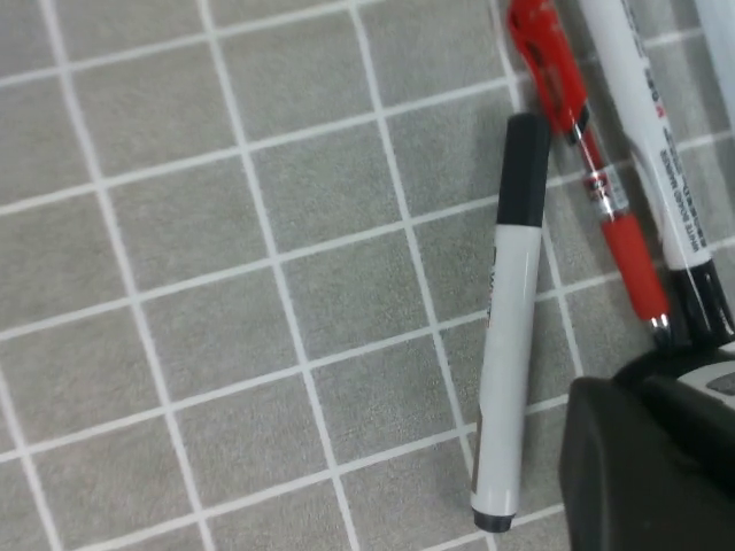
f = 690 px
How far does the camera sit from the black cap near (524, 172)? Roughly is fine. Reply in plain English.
Along the camera's viewing axis, the black cap near (524, 172) is 24cm out.

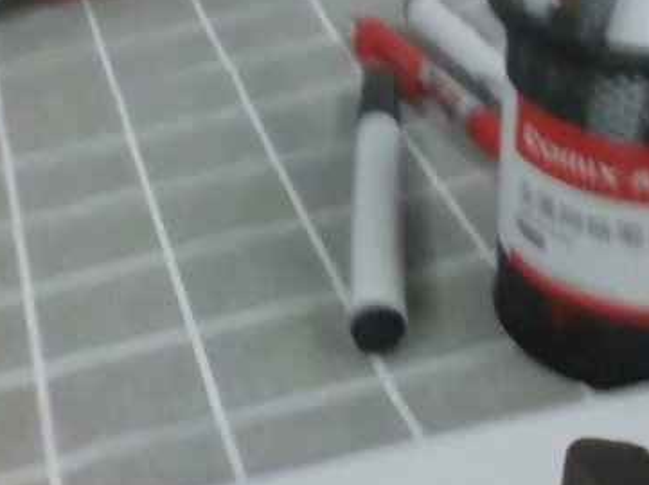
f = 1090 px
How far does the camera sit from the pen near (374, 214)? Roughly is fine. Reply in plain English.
Along the camera's viewing axis, the pen near (374, 214) is 35cm out.

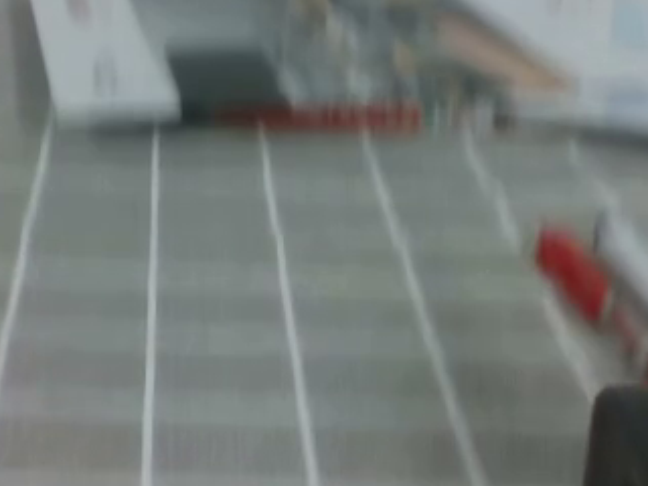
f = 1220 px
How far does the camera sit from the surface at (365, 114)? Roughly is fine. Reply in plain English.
Along the camera's viewing axis, the surface at (365, 114) is 57cm out.

